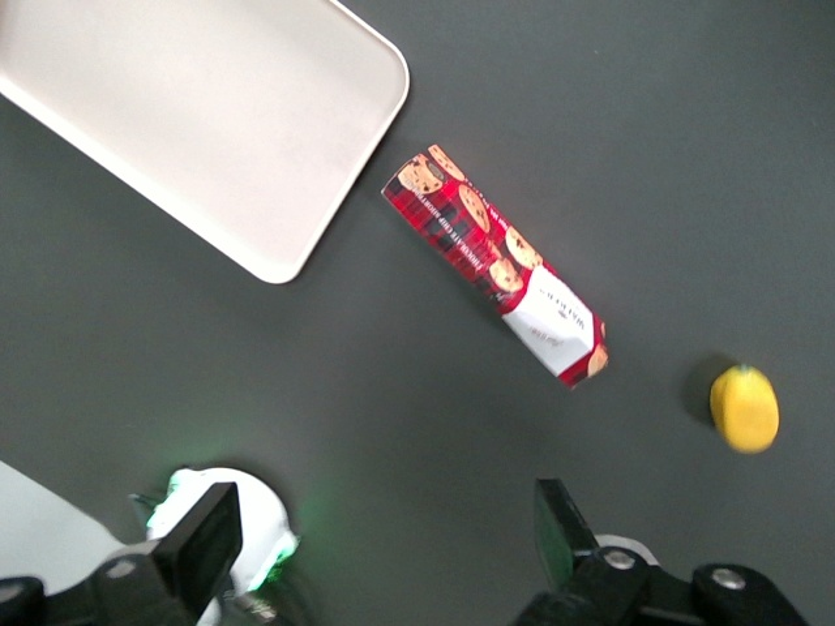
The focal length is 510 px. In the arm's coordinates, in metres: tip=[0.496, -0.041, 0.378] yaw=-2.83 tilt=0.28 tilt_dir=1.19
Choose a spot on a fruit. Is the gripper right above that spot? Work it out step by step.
Fruit: at (744, 410)
Spot straight below the gripper: (463, 261)
Gap right in the picture ≈ 0.257 m
Gap up in the picture ≈ -0.139 m
Picture right, in the arm's axes = (cos(yaw), sin(yaw)) = (cos(-2.83), sin(-2.83)) = (-0.952, -0.307)
Picture up, in the arm's axes = (-sin(yaw), cos(yaw)) = (0.307, -0.952)
Move = gap right × picture right + gap up × picture up = 0.257 × (-0.952, -0.307) + (-0.139) × (0.307, -0.952) = (-0.287, 0.053) m
New position = tip + move = (0.496, -0.041) + (-0.287, 0.053) = (0.209, 0.012) m
Length of the move = √((-0.287)² + 0.053²) = 0.292 m
Lined up (within 0.02 m)? 0.292 ≥ 0.02, so no
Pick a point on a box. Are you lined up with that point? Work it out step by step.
Box: at (496, 266)
Spot straight below the gripper: (463, 261)
Gap right in the picture ≈ 0.027 m
Gap up in the picture ≈ -0.004 m
Picture right, in the arm's axes = (cos(yaw), sin(yaw)) = (cos(-2.83), sin(-2.83)) = (-0.952, -0.307)
Picture up, in the arm's axes = (-sin(yaw), cos(yaw)) = (0.307, -0.952)
Move = gap right × picture right + gap up × picture up = 0.027 × (-0.952, -0.307) + (-0.004) × (0.307, -0.952) = (-0.027, -0.004) m
New position = tip + move = (0.496, -0.041) + (-0.027, -0.004) = (0.469, -0.045) m
Length of the move = √((-0.027)² + (-0.004)²) = 0.027 m
Lined up (within 0.02 m)? 0.027 ≥ 0.02, so no
